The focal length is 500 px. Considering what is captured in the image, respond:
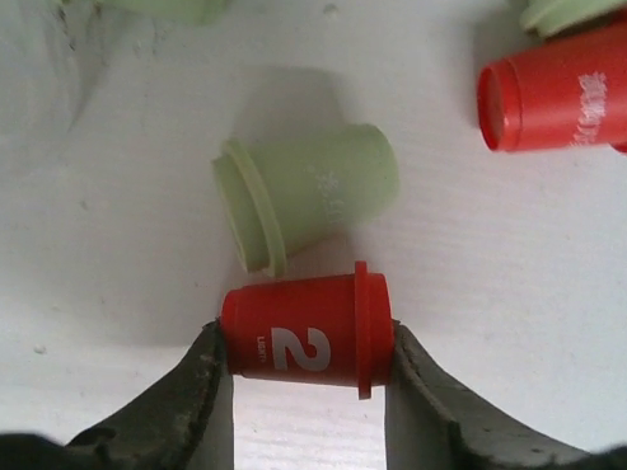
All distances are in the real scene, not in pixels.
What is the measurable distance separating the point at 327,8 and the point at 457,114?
0.152 ft

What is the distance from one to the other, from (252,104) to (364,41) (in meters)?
0.035

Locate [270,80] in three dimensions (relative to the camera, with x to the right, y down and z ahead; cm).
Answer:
(-1.2, -4.2, 13.6)

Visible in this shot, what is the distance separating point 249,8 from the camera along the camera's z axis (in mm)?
133

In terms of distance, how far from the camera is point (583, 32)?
0.130m

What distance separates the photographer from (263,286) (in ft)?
0.438

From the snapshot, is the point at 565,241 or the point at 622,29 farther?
the point at 565,241

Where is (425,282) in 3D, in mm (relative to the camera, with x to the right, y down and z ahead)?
(33, 14, 151)

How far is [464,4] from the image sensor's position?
0.140 m

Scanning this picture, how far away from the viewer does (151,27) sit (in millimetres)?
130

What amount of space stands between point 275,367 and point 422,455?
0.050m

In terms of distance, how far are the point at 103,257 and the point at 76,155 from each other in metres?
0.029

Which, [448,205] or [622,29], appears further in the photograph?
[448,205]

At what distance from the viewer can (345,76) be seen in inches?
5.47

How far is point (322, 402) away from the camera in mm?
152

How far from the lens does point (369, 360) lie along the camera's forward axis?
120 millimetres

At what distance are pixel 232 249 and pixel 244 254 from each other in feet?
0.089

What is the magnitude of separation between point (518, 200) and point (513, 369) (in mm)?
54

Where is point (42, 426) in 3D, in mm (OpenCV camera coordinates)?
(-82, 58, 142)

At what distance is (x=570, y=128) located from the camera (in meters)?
0.126

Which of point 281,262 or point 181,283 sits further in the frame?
point 181,283
